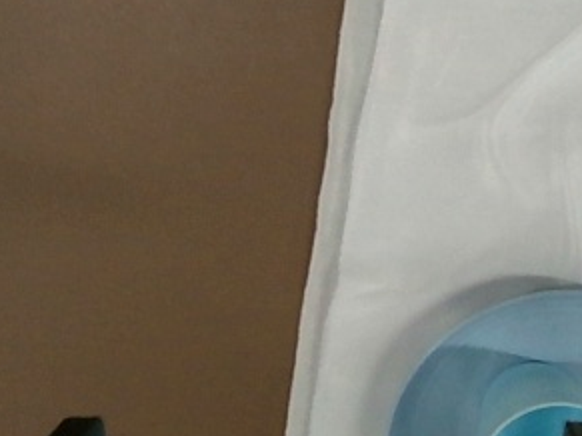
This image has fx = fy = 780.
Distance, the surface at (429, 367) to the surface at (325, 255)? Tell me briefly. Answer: My estimate is 8.6 cm.
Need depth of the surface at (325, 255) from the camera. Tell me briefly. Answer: Roughly 43.7 cm.
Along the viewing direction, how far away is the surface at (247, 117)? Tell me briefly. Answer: It's 42.8 cm away.
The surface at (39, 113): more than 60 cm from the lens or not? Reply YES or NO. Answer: NO
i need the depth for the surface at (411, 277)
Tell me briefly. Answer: Looks like 43.0 cm.
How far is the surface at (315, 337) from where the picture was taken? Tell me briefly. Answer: It's 44.8 cm away.
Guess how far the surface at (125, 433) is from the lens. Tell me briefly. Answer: It's about 47.6 cm away.
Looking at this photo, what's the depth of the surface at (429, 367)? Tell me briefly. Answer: Its depth is about 43.6 cm.
